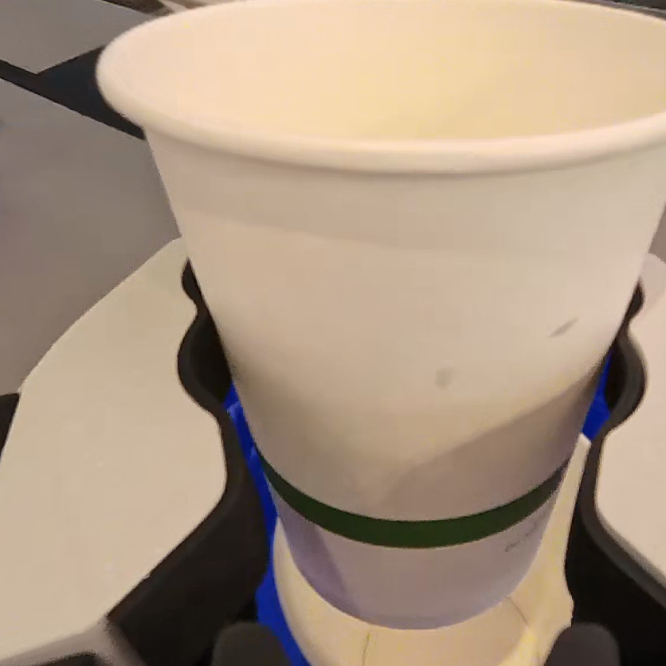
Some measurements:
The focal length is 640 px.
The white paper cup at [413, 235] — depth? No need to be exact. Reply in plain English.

The depth is 0.07 meters.

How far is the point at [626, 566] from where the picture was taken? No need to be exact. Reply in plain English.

Roughly 0.06 meters.

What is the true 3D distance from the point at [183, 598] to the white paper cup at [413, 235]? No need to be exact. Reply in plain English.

Just about 0.04 meters.

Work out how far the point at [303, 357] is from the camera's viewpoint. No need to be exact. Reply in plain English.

The depth is 0.09 meters.

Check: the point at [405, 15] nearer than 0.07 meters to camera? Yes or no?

No

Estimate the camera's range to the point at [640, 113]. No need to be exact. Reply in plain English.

About 0.09 meters.

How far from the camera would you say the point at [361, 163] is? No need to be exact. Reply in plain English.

It's 0.06 meters away.

